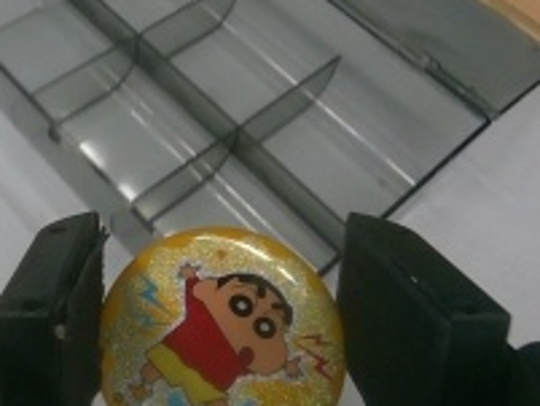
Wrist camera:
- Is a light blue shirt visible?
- No.
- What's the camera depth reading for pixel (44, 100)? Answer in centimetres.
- 21.5 centimeters.
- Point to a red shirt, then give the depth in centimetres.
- (218, 353), 8.4 centimeters
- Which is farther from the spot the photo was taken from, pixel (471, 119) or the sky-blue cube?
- Sky-blue cube not visible.
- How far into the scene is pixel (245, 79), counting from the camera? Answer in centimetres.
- 26.2 centimeters.
